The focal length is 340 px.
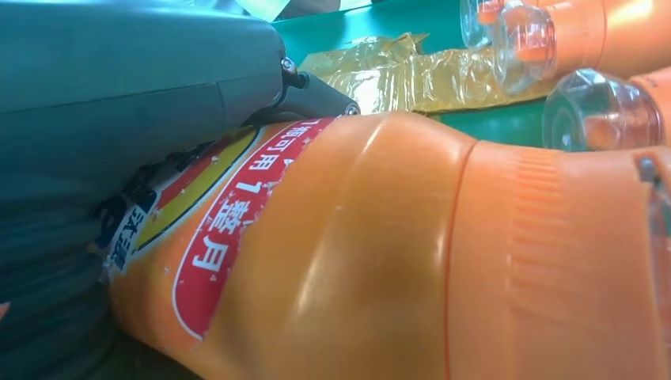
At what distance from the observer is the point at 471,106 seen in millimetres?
271

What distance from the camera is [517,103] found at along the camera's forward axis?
0.27 m
